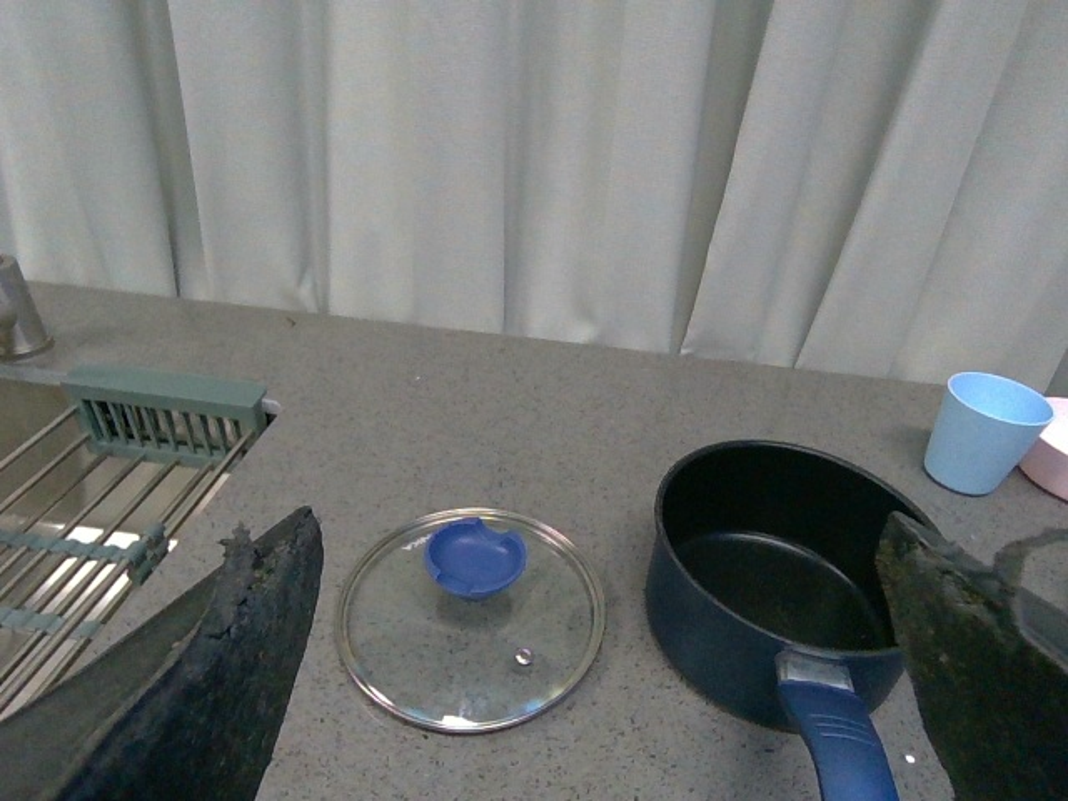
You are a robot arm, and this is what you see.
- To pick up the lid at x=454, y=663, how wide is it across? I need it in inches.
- 7 inches
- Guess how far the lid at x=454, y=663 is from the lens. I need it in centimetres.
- 39 centimetres
